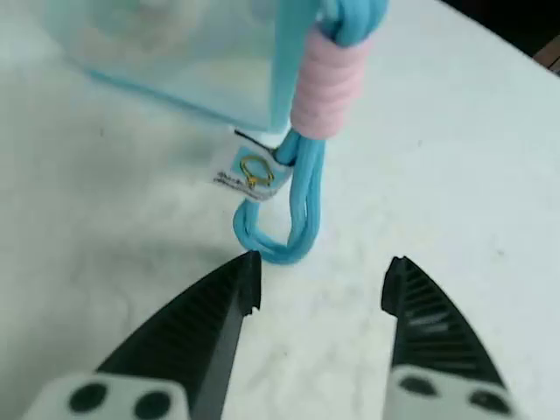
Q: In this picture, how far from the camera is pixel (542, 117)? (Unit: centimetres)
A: Roughly 34 cm.
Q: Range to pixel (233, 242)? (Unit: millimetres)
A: Roughly 224 mm.
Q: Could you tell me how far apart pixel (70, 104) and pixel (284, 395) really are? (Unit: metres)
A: Roughly 0.21 m.
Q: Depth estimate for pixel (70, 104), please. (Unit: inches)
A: Roughly 9 in.
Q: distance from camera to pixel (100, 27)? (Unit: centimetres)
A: Roughly 27 cm.
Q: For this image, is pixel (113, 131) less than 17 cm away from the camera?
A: No.
